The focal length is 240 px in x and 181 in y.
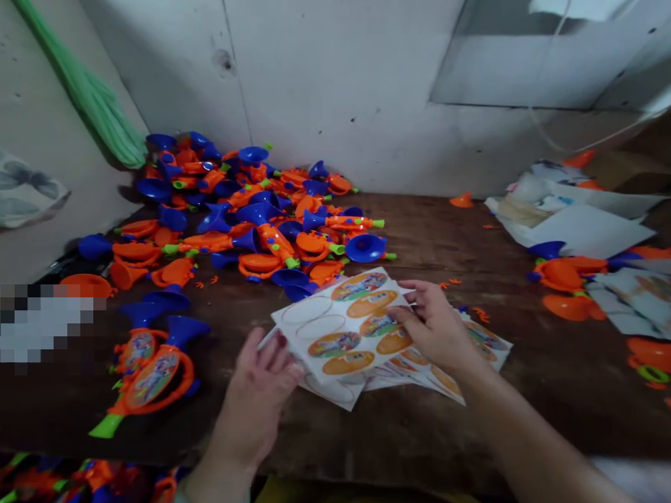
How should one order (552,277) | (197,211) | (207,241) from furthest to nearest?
(197,211) → (552,277) → (207,241)

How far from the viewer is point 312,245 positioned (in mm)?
448

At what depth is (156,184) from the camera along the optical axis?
23.15 inches

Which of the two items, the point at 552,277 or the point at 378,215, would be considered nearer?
the point at 552,277

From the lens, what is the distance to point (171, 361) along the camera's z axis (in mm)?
290

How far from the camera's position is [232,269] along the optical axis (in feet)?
1.56

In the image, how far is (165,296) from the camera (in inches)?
14.78

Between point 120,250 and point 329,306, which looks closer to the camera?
point 329,306

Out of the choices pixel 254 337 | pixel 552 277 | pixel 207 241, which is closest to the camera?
pixel 254 337

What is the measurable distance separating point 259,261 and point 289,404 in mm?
300

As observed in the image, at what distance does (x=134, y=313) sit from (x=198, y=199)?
456 mm

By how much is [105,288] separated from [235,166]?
1.581ft

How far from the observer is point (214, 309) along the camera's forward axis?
0.41 metres

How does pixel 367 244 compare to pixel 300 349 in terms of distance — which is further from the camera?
pixel 367 244

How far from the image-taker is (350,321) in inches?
11.33

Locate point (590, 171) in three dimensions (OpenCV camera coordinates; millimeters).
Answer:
(588, -245, 611)

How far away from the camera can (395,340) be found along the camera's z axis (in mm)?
293

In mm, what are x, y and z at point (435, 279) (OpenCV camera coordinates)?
(205, 77, 510)

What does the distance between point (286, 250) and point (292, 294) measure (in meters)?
0.10

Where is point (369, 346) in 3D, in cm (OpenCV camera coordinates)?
(4.0, 15.1, 28.3)

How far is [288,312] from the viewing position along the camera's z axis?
30.4 centimetres

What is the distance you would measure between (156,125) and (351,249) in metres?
0.71

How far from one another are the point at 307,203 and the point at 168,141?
1.414ft
